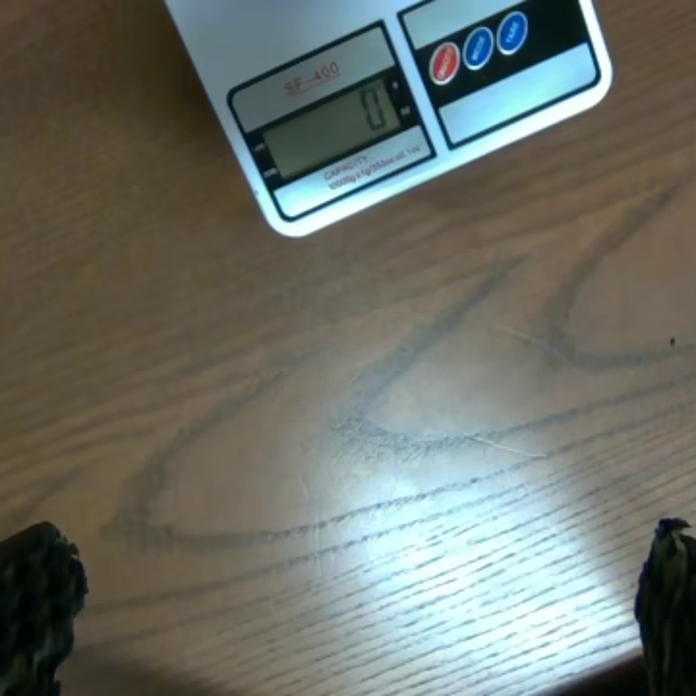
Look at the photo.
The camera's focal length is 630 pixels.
Straight-line range from the fingertips to the small display: 20 cm.
